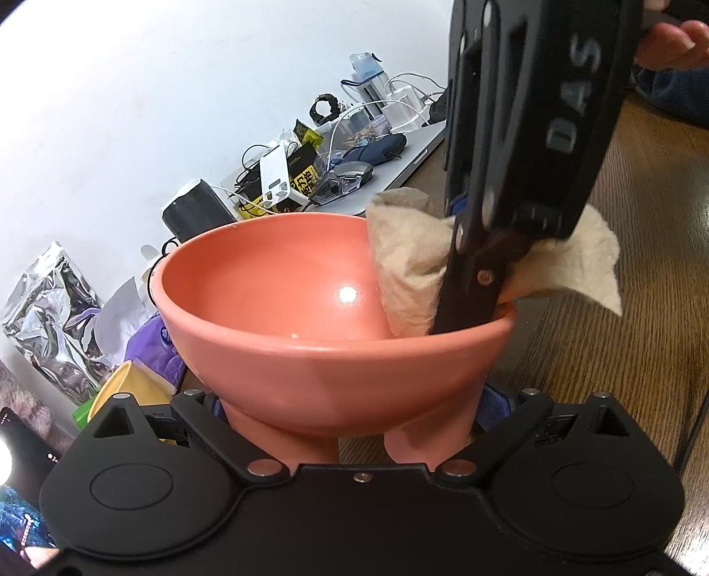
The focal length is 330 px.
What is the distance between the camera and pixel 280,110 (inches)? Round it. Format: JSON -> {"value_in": 27}
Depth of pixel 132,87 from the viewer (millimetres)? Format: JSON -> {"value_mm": 446}
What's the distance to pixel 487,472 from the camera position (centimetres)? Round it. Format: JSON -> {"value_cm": 6}
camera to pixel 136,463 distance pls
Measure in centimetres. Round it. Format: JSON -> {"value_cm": 5}
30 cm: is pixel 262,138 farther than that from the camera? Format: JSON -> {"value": true}
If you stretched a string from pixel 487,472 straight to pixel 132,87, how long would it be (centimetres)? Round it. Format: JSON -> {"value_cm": 77}
